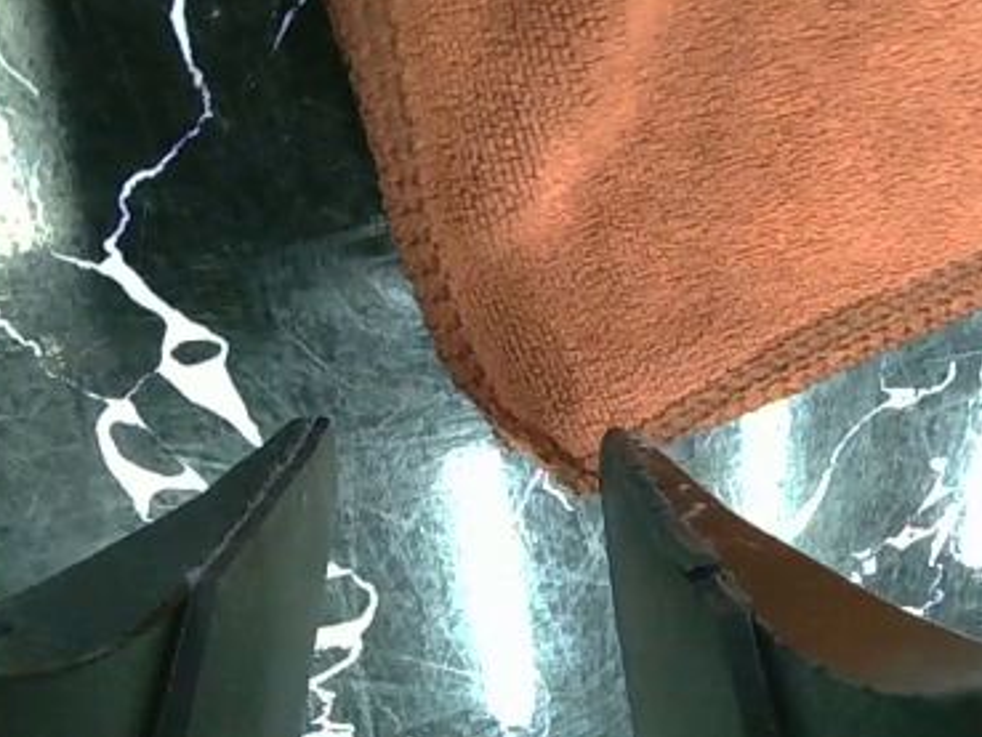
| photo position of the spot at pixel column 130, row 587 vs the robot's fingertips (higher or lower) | lower |
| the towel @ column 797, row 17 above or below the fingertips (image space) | above |
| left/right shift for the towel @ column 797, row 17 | 4.9 cm right |
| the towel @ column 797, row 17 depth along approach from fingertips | 5.3 cm |
